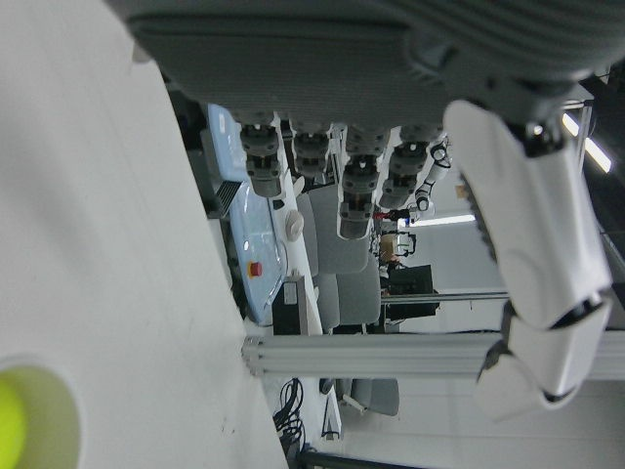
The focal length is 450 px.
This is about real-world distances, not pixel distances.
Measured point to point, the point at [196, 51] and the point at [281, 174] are 152 mm apart.
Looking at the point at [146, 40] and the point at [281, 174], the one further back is the point at [281, 174].
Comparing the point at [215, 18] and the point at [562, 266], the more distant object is the point at [562, 266].
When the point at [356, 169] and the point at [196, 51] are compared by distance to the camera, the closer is the point at [196, 51].
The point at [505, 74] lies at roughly 77 mm from the camera.
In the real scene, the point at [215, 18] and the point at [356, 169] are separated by 142 mm, point to point.
